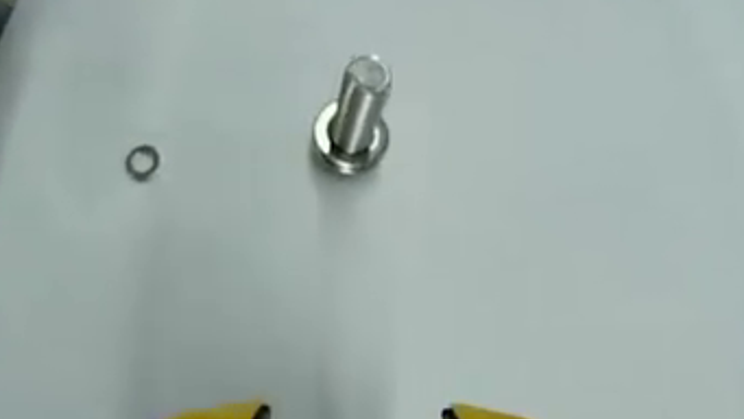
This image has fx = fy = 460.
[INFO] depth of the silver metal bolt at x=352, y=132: 7.7 inches
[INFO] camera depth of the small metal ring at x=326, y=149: 8.4 inches
